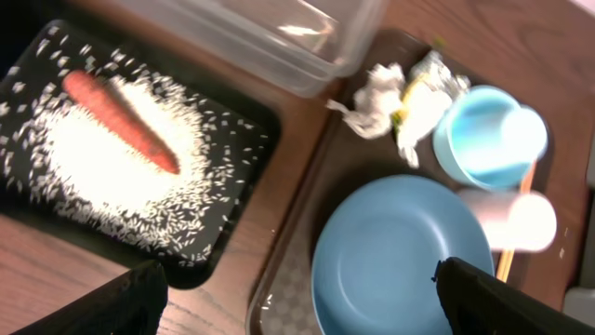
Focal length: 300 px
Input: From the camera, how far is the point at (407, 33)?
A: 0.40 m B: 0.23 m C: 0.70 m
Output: A
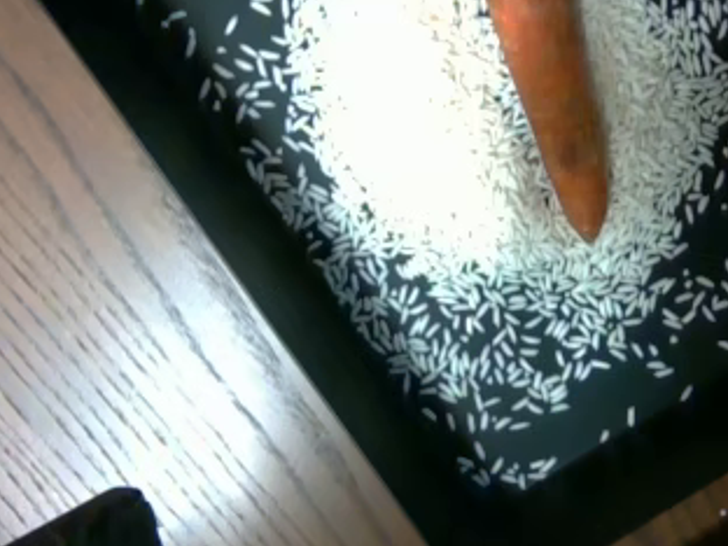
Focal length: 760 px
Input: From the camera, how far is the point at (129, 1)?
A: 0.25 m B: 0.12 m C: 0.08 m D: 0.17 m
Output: A
